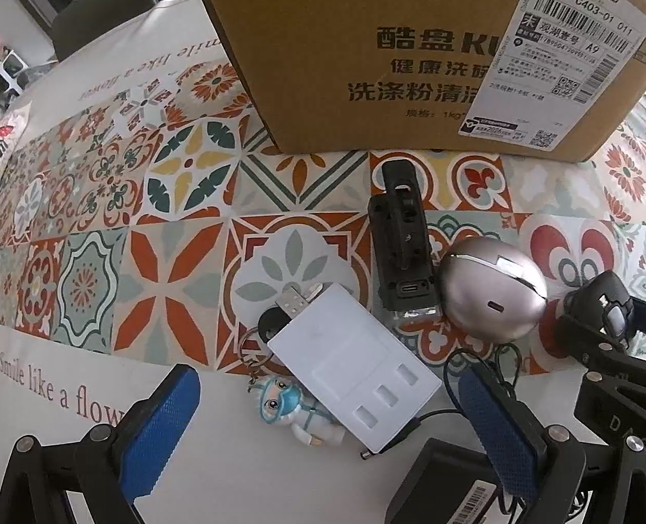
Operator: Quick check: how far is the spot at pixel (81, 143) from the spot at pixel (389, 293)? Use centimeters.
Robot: 37.3
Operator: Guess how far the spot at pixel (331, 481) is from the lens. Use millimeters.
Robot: 141
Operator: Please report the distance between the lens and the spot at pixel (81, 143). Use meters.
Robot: 0.271
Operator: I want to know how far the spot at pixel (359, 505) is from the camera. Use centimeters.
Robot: 13.4
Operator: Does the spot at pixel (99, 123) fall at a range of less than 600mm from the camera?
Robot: Yes
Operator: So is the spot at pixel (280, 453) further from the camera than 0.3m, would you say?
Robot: No
